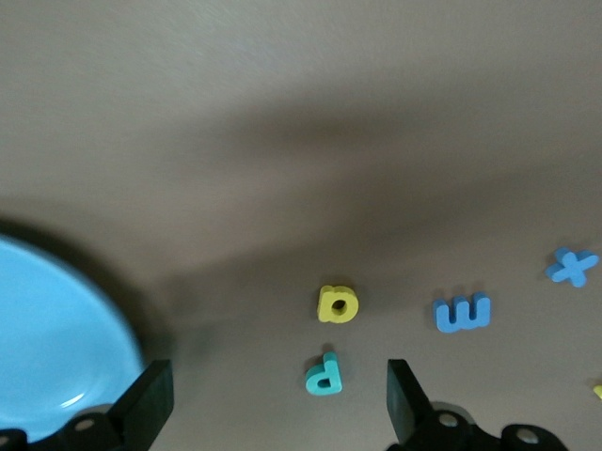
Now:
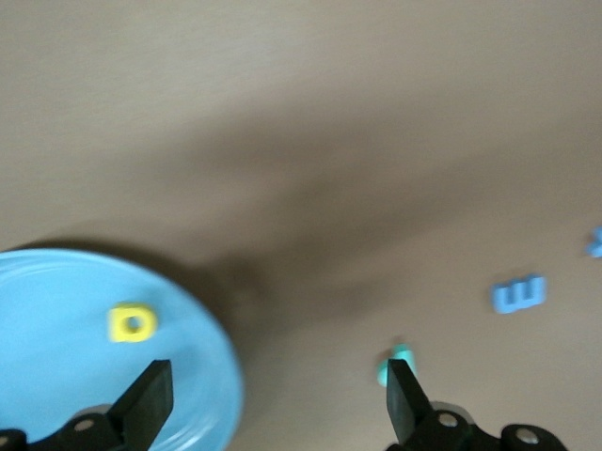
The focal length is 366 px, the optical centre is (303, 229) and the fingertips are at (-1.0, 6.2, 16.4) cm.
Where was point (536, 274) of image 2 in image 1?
[486, 294]
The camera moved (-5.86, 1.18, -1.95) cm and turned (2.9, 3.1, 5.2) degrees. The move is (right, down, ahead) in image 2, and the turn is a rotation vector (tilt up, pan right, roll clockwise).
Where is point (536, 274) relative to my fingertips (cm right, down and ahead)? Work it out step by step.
In image 1: (486, 294)
Lens distortion: small
Without the rotation = (486, 294) rotated by (-2.9, -3.1, -5.2) degrees = (469, 296)
Disparity in x = 469 - 536 = -67 px
Pixels from centre = 469 - 303 = 166 px
Depth = (focal length × move right - pixels from centre × move ahead) / disparity = (366 × (-5.86) - 166 × (-1.95)) / (-67) = (-2144.76 - (-323.7)) / (-67) = -1821.06 / (-67) = 27.2 cm
Right of the camera ≈ 17.5 cm
Down from the camera ≈ 3.4 cm
Offset = (right, down, depth) - fingertips = (17.5, 3.4, 27.2) - (-1.0, 6.2, 16.4) = (18.5, -2.8, 10.8) cm
Is that point where the fingertips would close? no
